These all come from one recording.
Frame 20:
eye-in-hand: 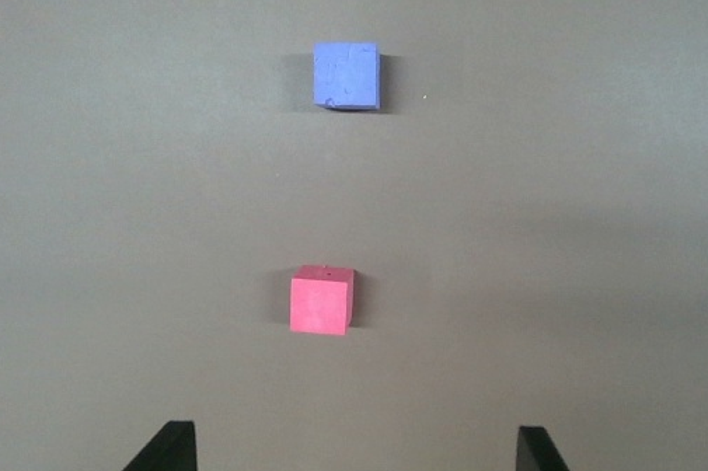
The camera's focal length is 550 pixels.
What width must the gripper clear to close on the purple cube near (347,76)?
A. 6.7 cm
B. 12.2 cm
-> A.
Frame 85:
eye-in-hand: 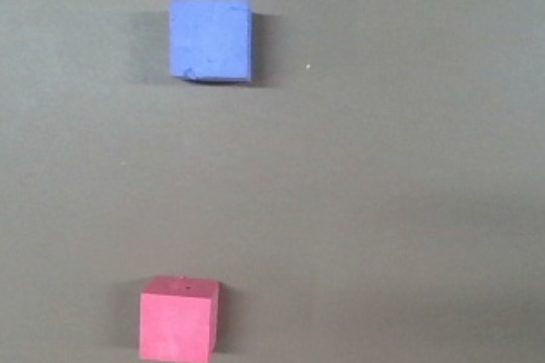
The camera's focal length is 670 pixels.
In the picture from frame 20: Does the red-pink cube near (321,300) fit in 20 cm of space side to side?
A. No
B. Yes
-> B.
